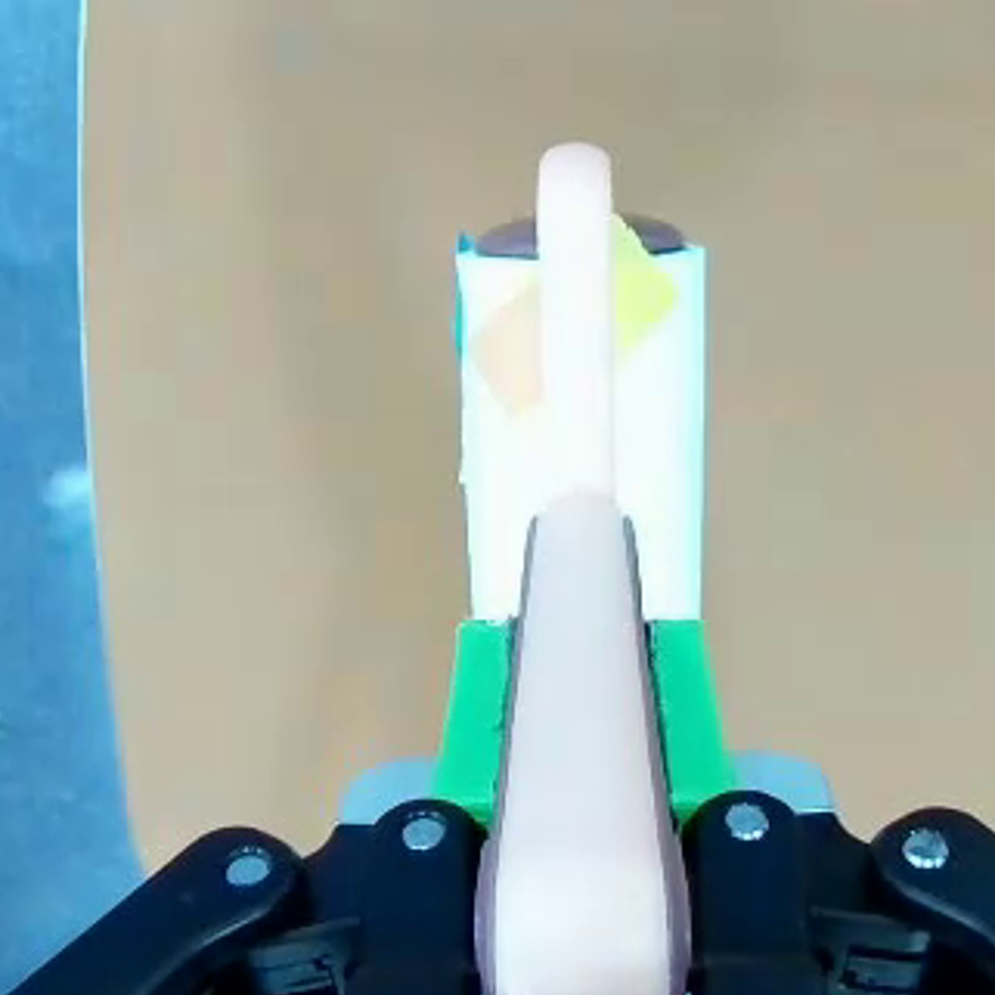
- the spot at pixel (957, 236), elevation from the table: 0 millimeters
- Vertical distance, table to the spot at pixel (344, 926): 362 millimeters
